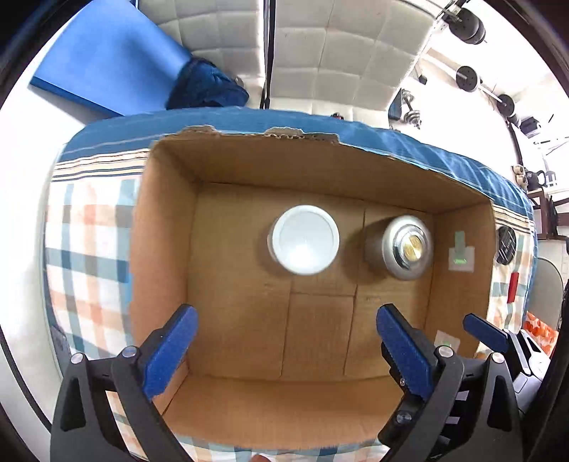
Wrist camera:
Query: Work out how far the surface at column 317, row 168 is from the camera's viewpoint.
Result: About 0.183 m.
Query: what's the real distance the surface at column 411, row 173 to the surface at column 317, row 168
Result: About 0.085 m.
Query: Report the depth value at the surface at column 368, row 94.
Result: About 0.519 m.
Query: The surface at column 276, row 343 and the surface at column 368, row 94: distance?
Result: About 0.687 m.
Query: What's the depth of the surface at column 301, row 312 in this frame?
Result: About 0.244 m.
